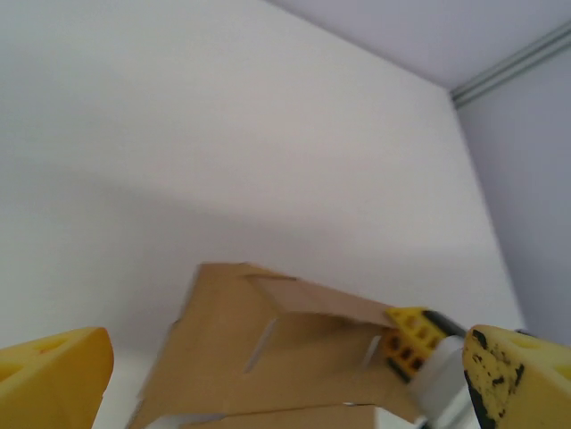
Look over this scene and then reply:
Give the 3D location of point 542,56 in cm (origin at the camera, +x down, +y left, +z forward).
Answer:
(-29.7, -49.1, 65.3)

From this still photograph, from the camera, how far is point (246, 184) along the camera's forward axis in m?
0.34

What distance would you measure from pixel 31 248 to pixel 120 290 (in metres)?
0.06

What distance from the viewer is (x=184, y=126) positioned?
1.024 feet

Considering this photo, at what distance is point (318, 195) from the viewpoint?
0.40 m

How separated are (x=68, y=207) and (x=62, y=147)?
0.04 meters

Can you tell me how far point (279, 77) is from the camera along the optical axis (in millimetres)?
415

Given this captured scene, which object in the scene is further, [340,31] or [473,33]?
[473,33]

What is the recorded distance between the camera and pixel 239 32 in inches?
15.57

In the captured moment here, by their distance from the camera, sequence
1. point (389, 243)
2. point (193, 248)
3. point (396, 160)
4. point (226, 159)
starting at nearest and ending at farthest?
point (193, 248) → point (226, 159) → point (389, 243) → point (396, 160)

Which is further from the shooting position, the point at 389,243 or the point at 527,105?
the point at 527,105

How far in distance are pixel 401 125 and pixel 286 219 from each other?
1.059 feet

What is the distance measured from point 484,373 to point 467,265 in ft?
1.76

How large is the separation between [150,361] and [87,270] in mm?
75

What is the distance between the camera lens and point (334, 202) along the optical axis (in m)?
0.41

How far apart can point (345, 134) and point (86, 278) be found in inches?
13.69

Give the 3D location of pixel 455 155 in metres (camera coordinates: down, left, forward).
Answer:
(-0.113, -0.331, 0.665)

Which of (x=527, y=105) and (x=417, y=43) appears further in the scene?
(x=527, y=105)

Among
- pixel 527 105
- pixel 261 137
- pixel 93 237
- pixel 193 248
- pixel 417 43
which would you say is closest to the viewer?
pixel 93 237

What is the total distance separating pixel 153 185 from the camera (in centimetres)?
27.8

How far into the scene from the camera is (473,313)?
529mm

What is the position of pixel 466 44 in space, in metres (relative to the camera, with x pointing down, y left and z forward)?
(-0.301, -0.325, 0.613)

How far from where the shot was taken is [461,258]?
0.56m
